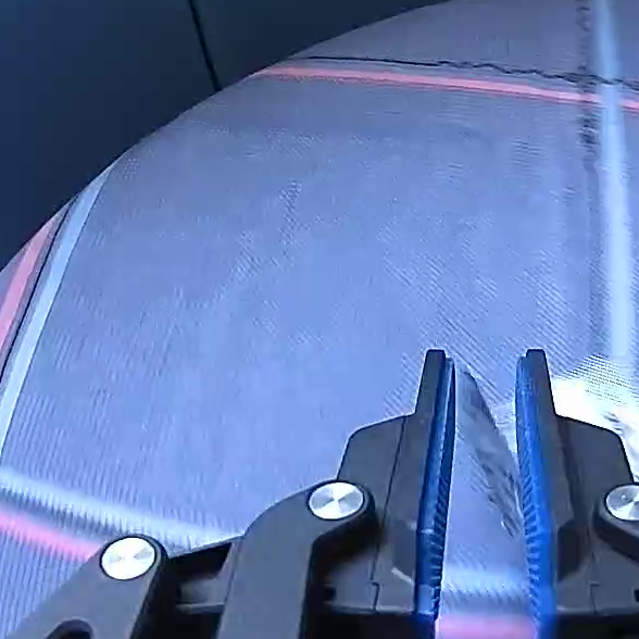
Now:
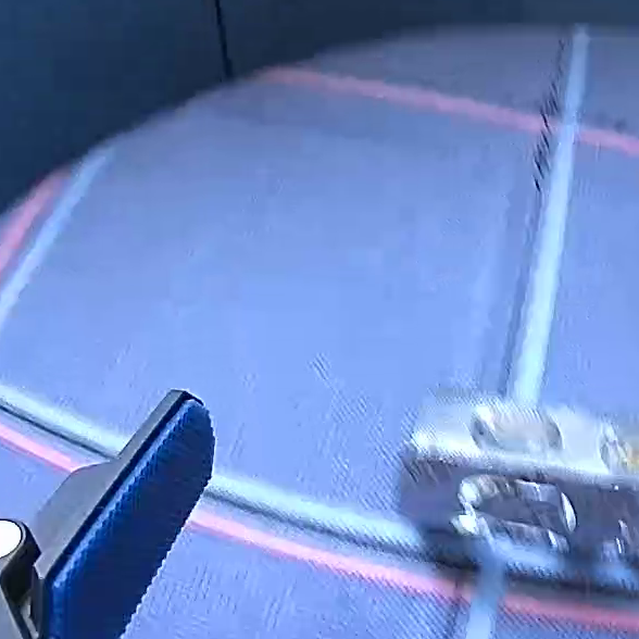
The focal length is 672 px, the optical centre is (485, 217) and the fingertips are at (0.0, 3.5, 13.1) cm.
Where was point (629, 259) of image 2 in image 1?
out of view
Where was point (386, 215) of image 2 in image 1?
[431, 223]
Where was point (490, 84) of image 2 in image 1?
[513, 59]
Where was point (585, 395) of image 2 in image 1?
out of view
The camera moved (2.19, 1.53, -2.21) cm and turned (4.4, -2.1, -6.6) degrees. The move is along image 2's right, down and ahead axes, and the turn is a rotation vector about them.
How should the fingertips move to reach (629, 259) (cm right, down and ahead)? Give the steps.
Same point in image 1: out of view, so can't triangulate
Estimated depth ~ 20.6 cm
Right of the camera = (x - centre x) * depth / focal length = (629 - 485) * 20.6 / 672 = 4.4 cm
Down from the camera = (y - centre y) * depth / focal length = (259 - 217) * 20.6 / 672 = 1.3 cm
From the fingertips = (right, down, depth) - fingertips = (4.4, 1.3, 20.6) - (0.0, 3.5, 13.1) = (4.4, -2.2, 7.5) cm
Is that point where the fingertips would close? no
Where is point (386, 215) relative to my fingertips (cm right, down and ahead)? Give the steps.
Same point in image 1: (431, 223)
Lens distortion: small
With the camera's turn undone = (431, 223) rotated by (-4.4, 2.1, 6.6) degrees = (452, 270)
Disparity in x = 452 - 386 = 66 px
Pixels from centre = 452 - 485 = -33 px
Depth = (focal length * move right - pixels from centre * move ahead) / disparity = (672 * 2.19 - (-33) * (-2.21)) / 66 = (1471.68 - 72.93) / 66 = 1398.75 / 66 = 21.2 cm
Right of the camera = (x - centre x) * depth / focal length = (386 - 485) * 21.2 / 672 = -3.1 cm
Down from the camera = (y - centre y) * depth / focal length = (215 - 217) * 21.2 / 672 = -0.1 cm
From the fingertips = (right, down, depth) - fingertips = (-3.1, -0.1, 21.2) - (0.0, 3.5, 13.1) = (-3.1, -3.6, 8.1) cm
Is that point where the fingertips would close? no
